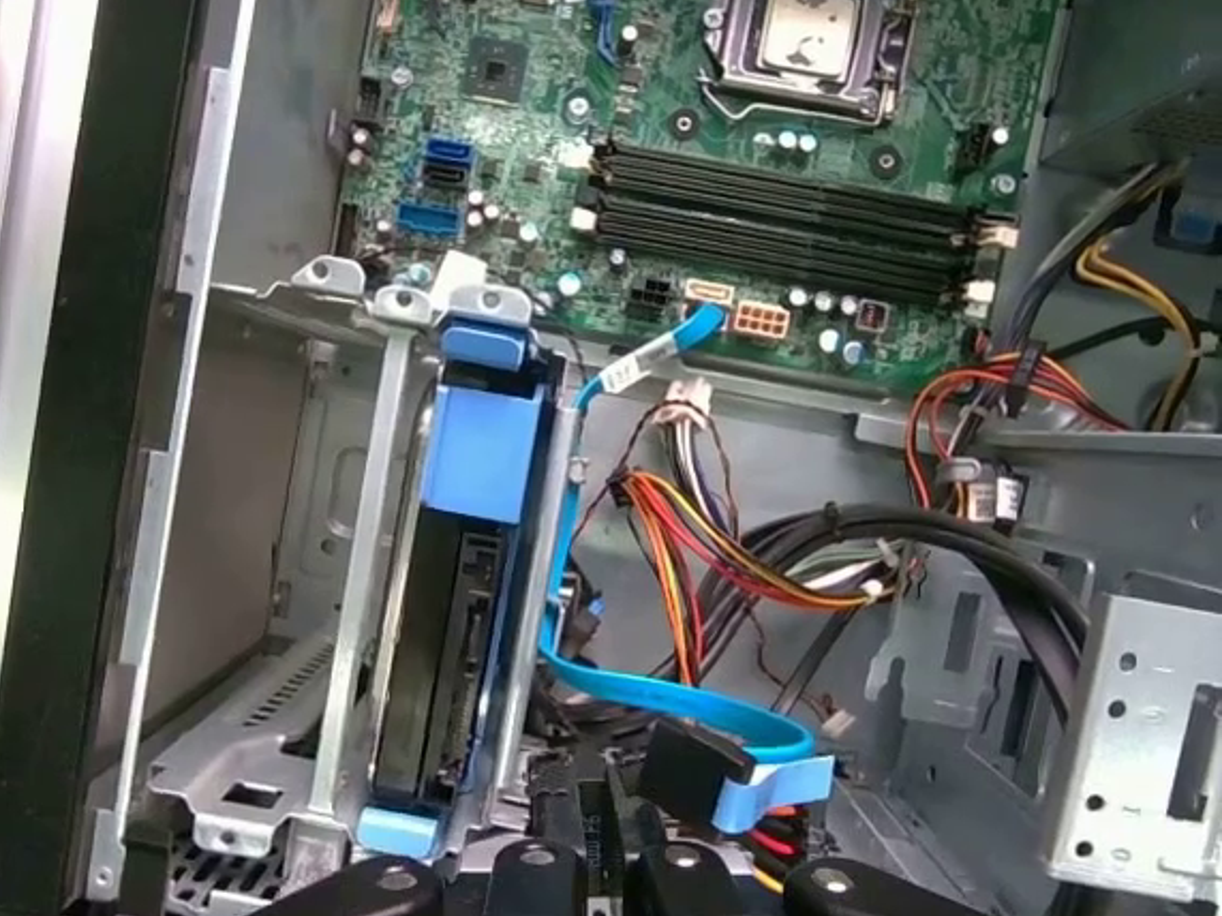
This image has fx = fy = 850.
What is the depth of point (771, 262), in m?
0.31
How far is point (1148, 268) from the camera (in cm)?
31.7
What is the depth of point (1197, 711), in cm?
17.5
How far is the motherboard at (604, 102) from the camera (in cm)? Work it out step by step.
Physical size ≈ 24.6 cm
Edge pixels: (367, 58), (1021, 180)
Apparent size = √((1021 − 367)² + (180 − 58)²) = 665 px
Distance from the camera = focal length × physical size ÷ apparent size = 850 × 24.6 ÷ 665 = 31.4 cm
